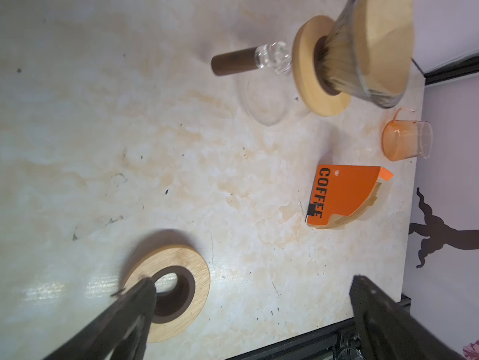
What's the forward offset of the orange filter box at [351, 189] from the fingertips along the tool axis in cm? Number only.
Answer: 23.0
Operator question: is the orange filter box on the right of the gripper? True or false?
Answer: True
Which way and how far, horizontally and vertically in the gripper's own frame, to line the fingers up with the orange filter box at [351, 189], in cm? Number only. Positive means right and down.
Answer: [16.9, 8.7]
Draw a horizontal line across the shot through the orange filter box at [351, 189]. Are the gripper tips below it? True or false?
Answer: True
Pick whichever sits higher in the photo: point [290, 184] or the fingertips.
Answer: Point [290, 184]
